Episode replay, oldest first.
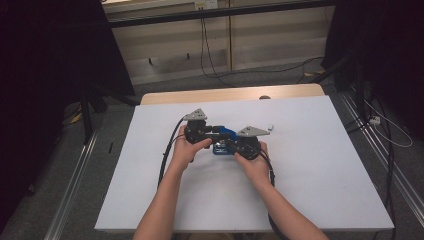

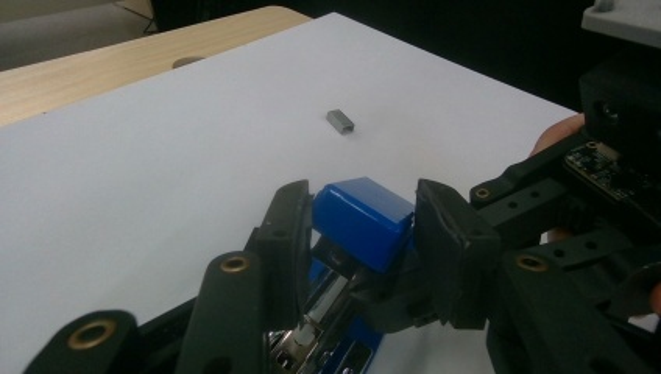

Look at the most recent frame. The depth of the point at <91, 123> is 230 mm.
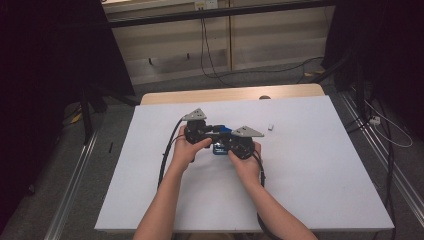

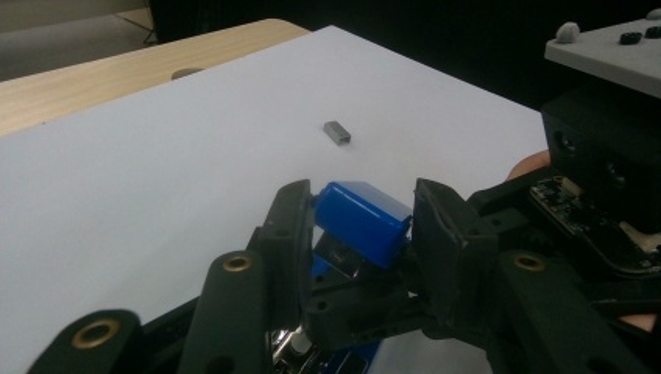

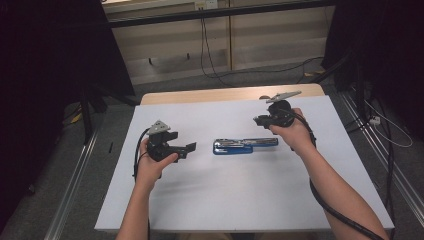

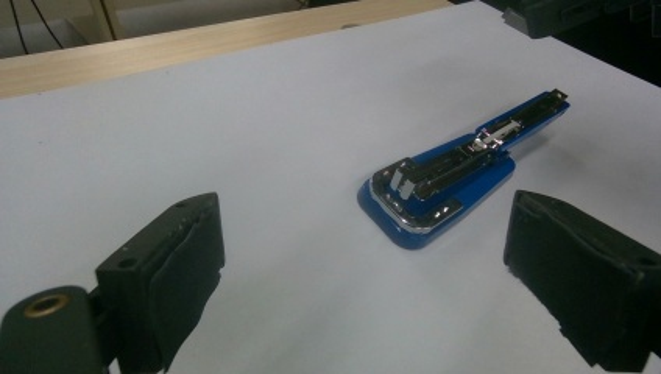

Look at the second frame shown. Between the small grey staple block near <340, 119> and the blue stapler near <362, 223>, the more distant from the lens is the small grey staple block.
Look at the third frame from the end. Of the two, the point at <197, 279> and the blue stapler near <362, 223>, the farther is the point at <197, 279>.
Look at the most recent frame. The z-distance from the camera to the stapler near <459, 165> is 229 mm.
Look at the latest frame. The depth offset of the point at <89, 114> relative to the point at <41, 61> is -61 mm.
